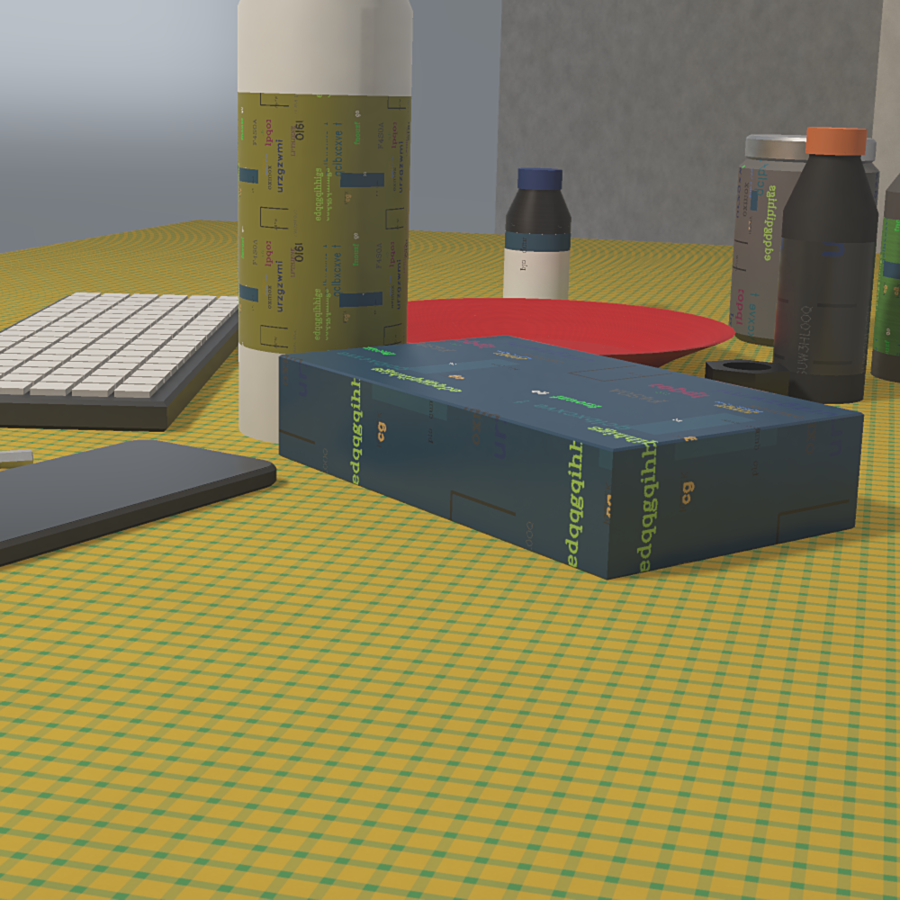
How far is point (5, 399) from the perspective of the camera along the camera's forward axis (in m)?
0.72

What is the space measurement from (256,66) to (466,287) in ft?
2.00

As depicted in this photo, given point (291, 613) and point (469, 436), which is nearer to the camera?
point (291, 613)

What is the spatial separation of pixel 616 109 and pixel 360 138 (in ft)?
17.67

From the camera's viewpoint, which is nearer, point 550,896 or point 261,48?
point 550,896

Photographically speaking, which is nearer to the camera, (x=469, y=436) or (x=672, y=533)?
(x=672, y=533)

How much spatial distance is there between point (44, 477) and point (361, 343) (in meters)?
0.16

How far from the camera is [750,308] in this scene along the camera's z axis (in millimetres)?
1014

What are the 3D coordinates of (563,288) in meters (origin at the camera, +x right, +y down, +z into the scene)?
(0.077, -0.109, 1.086)

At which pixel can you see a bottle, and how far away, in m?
[537,238], 1.069 m

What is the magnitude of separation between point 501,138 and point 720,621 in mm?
6120

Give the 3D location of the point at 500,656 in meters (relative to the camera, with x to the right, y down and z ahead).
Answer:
(0.014, 0.057, 0.447)

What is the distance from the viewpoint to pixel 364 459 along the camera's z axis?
2.058ft

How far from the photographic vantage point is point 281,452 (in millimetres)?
679

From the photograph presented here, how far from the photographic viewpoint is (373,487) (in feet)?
2.05

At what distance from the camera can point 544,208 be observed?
3.505ft

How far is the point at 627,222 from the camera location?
5925 mm

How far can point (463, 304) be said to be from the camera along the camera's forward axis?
1.02 m
